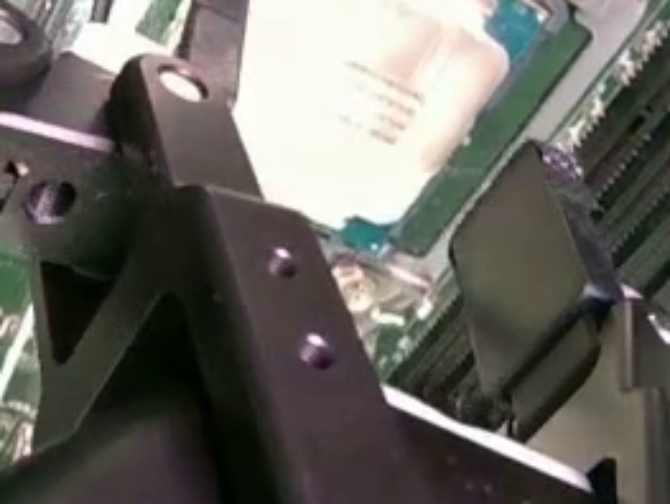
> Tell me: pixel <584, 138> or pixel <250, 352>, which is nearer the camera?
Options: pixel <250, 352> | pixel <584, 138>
pixel <250, 352>
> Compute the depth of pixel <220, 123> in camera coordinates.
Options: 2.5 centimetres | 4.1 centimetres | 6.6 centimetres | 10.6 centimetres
10.6 centimetres
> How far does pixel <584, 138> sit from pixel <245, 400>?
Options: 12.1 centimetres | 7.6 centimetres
12.1 centimetres
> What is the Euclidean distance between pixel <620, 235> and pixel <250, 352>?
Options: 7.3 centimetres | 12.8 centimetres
12.8 centimetres
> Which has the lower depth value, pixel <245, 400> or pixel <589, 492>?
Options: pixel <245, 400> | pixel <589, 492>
pixel <245, 400>
